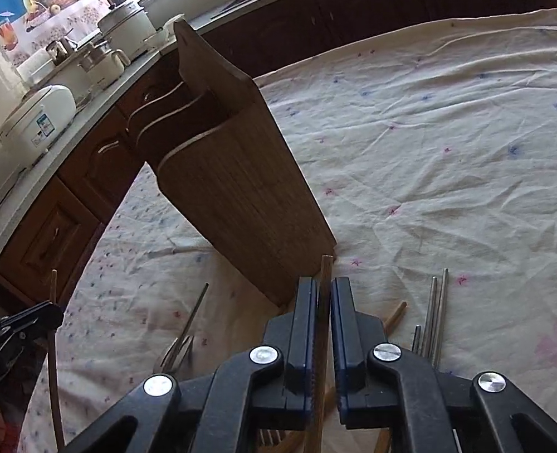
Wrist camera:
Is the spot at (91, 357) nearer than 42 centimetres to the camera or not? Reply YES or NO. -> YES
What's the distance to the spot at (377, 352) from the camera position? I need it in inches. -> Approximately 3.0 inches.
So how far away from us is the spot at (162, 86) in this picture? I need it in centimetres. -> Depth: 130.3 centimetres.
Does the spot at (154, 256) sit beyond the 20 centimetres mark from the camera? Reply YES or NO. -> YES
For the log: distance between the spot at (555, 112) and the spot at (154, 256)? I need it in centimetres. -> Roughly 42.5 centimetres in a straight line.
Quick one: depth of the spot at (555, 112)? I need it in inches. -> The depth is 8.6 inches.
